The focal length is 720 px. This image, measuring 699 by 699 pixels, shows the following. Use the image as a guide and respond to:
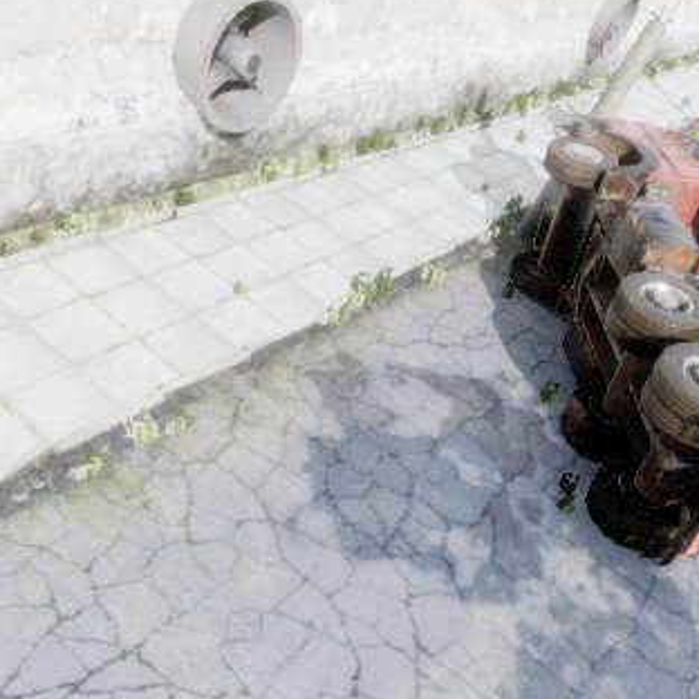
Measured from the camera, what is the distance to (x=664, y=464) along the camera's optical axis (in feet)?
28.7

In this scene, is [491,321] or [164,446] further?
[491,321]

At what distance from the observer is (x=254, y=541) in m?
7.95

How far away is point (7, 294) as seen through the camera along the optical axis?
989 centimetres

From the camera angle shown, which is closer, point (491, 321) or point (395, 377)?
point (395, 377)

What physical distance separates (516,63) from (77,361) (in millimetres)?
16966

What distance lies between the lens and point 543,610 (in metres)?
8.29

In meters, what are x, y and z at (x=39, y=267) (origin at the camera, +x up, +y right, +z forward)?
(1.08, -4.30, 10.49)

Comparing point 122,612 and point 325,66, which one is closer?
point 122,612

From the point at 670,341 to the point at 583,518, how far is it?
269 cm

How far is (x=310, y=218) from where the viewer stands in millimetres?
13793

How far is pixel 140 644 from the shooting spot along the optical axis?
6.72 meters

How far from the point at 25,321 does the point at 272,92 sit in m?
5.86

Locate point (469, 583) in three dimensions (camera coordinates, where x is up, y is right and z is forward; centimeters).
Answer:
(-283, 145, 830)

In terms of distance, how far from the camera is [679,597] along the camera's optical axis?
9074mm

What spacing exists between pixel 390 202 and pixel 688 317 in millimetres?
7504

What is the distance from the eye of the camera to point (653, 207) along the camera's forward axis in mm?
11018

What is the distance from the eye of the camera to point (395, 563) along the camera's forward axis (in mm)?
8241

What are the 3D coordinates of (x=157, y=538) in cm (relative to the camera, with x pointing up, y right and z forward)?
(-205, -203, 765)

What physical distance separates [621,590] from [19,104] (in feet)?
32.9

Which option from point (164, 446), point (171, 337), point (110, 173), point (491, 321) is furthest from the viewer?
point (491, 321)

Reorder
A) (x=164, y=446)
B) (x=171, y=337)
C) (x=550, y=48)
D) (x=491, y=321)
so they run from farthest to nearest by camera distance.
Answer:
(x=550, y=48) → (x=491, y=321) → (x=171, y=337) → (x=164, y=446)

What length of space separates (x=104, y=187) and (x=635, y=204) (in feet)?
27.1
